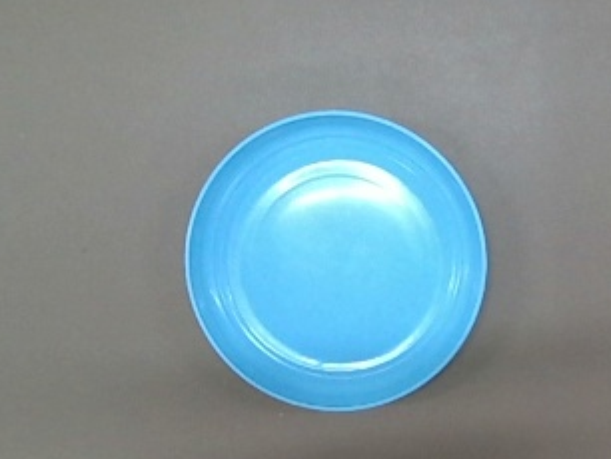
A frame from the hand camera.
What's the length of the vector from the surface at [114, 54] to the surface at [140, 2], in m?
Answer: 0.038 meters
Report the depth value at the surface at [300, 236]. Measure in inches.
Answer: 20.9 inches
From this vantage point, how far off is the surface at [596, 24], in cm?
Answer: 50.7 centimeters
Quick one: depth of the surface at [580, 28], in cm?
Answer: 50.9 centimeters
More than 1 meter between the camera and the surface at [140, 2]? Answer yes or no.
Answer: no
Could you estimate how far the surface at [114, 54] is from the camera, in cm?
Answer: 54.8 centimeters
